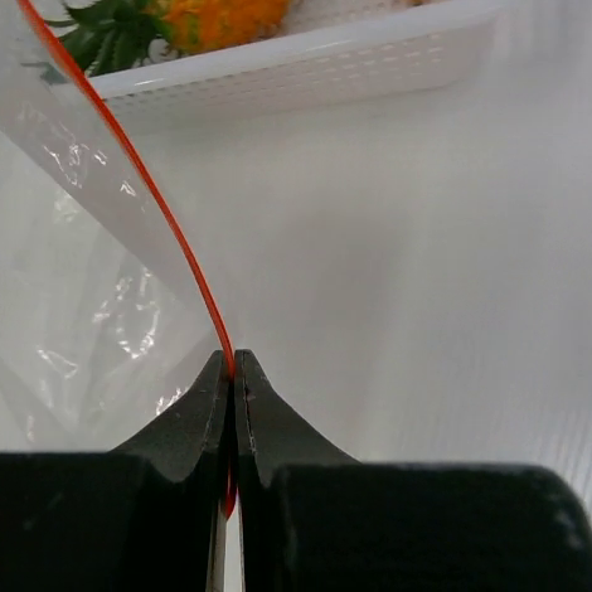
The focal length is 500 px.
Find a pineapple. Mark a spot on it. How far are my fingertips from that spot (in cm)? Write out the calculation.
Where the fingertips would meet: at (233, 361), depth ≈ 14.9 cm
Pineapple: at (199, 19), depth ≈ 29.2 cm
Forward = object depth - fingertip depth = 29.2 - 14.9 = 14.3 cm
Right of the fingertips ≈ -2.4 cm
Down from the fingertips ≈ -18.4 cm
Straight-line distance = √(forward² + right² + down²) = √(14.3² + (-2.4)² + (-18.4)²) = 23.4 cm
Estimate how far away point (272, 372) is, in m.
0.299
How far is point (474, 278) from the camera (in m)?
0.268
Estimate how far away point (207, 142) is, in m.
0.352
